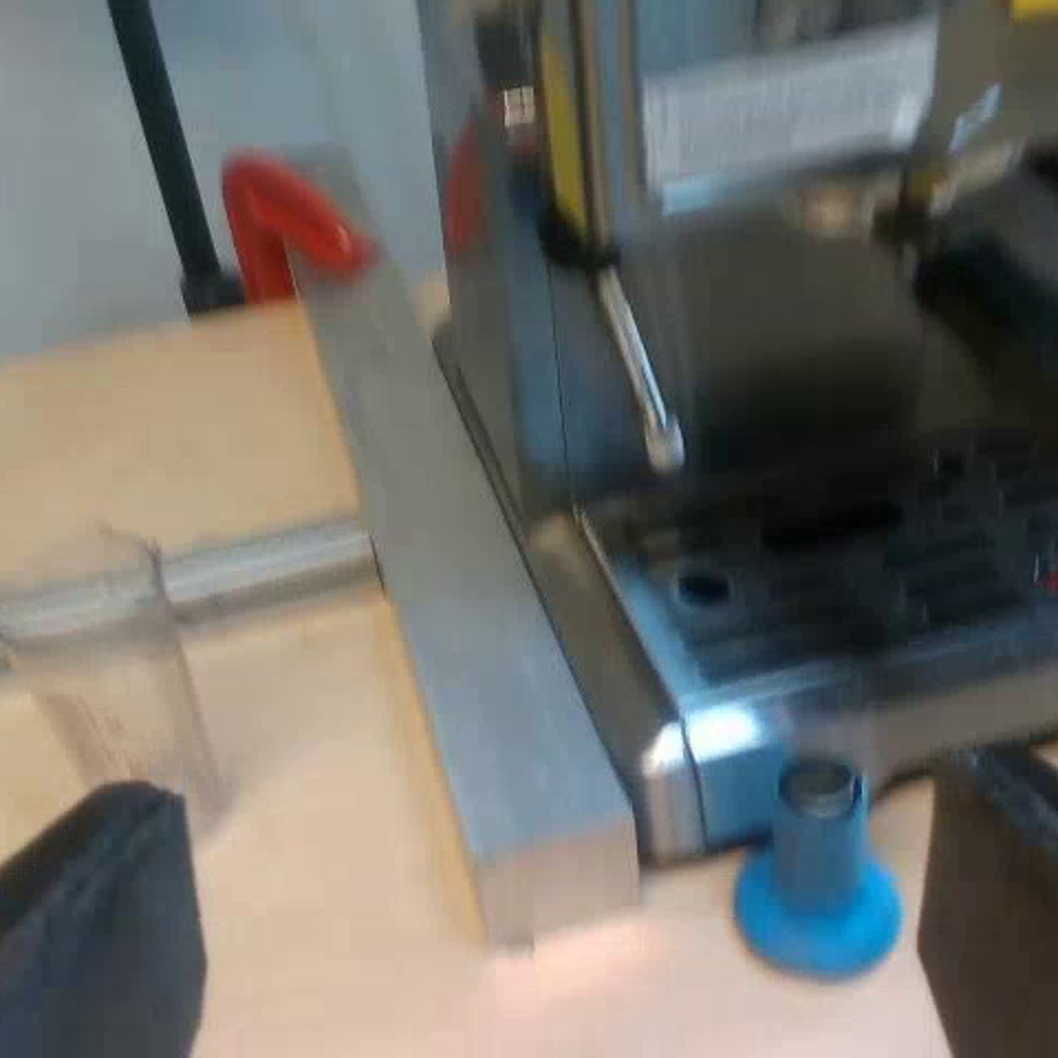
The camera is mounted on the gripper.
less depth (the dark handle vs the blue tamper): dark handle
